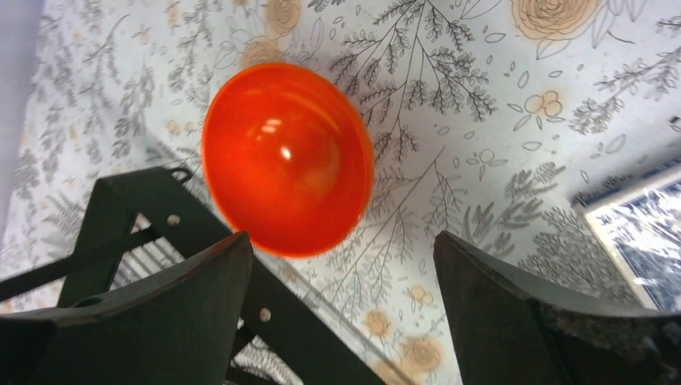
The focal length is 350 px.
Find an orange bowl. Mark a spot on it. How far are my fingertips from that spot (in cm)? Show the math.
Where the fingertips would meet: at (341, 239), depth ≈ 14.9 cm
Orange bowl: at (287, 154), depth ≈ 22.8 cm
Forward = object depth − fingertip depth = 22.8 − 14.9 = 7.9 cm
Right of the fingertips ≈ -3.6 cm
Down from the fingertips ≈ -4.6 cm
Distance = √(forward² + right² + down²) = √(7.9² + (-3.6)² + (-4.6)²) = 9.8 cm
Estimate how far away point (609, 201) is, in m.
0.17
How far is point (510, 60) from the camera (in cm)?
18.7
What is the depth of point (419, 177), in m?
0.22
